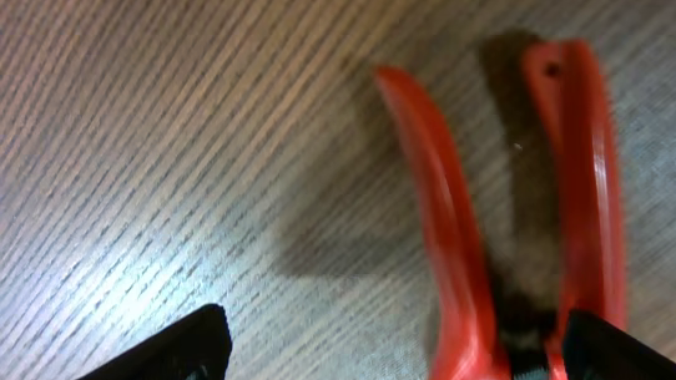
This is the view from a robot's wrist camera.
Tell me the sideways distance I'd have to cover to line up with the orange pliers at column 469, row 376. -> right: 19 mm
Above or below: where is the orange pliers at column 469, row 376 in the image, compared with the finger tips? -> below
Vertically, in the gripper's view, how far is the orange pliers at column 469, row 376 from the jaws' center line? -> down: 15 mm
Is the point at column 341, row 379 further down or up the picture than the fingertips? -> down
